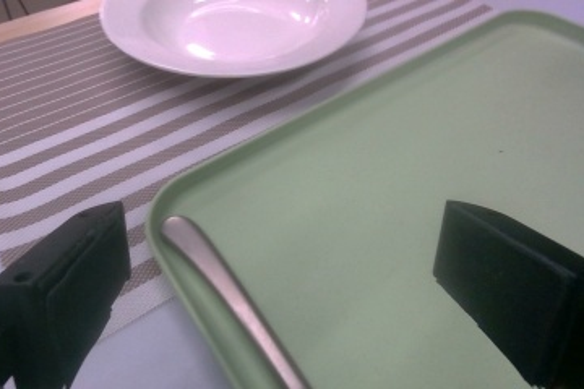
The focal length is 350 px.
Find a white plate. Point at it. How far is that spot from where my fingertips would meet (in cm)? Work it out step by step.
Where the fingertips would meet: at (276, 218), depth ≈ 11.4 cm
White plate: at (214, 38), depth ≈ 30.2 cm
Forward = object depth - fingertip depth = 30.2 - 11.4 = 18.8 cm
Right of the fingertips ≈ -3.7 cm
Down from the fingertips ≈ -14.2 cm
Distance = sqrt(forward^2 + right^2 + down^2) = sqrt(18.8^2 + (-3.7)^2 + (-14.2)^2) = 23.8 cm
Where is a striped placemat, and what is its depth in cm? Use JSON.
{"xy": [93, 125], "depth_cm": 24.5}
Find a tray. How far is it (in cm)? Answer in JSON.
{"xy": [313, 205], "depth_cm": 20.1}
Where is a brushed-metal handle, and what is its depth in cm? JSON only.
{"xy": [180, 230], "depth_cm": 18.9}
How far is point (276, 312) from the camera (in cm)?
16.7
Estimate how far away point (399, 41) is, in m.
0.301
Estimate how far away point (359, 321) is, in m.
0.165
